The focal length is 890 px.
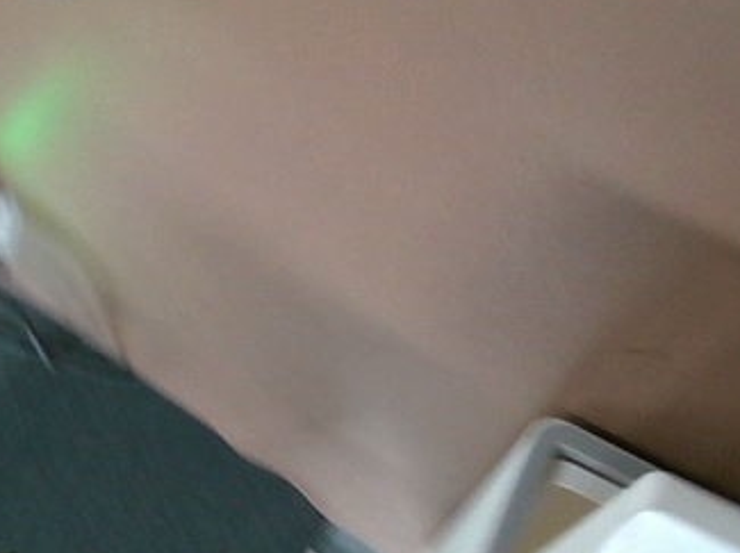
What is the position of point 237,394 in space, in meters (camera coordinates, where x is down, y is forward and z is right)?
(0.088, 0.656, -0.099)

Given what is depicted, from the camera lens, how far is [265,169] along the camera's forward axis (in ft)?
1.256

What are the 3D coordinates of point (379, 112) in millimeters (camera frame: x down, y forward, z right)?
(-58, 315, 3)

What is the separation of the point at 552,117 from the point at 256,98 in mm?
123

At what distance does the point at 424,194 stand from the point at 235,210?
12.3cm

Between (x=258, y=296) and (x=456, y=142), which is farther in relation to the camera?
(x=258, y=296)

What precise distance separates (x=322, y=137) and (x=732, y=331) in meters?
0.166

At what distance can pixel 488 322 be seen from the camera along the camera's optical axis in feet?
1.298

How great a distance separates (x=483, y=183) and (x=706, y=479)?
0.196m

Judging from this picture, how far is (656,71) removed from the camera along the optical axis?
24.3cm

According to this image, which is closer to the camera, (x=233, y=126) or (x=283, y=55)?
(x=283, y=55)

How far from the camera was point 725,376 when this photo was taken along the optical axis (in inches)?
13.41

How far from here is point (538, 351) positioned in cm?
39.5

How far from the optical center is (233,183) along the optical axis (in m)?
0.406

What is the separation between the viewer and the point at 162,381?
28.80 inches

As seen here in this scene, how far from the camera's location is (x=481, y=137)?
298 millimetres

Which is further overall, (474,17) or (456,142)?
(456,142)

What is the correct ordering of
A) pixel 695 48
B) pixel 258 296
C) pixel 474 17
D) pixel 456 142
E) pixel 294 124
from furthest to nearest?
1. pixel 258 296
2. pixel 294 124
3. pixel 456 142
4. pixel 474 17
5. pixel 695 48

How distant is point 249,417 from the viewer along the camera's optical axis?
691mm

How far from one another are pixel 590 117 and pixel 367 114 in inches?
3.32

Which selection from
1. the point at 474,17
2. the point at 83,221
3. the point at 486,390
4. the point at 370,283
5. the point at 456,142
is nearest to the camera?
the point at 474,17

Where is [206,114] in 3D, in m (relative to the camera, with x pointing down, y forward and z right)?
(-0.068, 0.370, -0.070)

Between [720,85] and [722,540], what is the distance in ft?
0.396
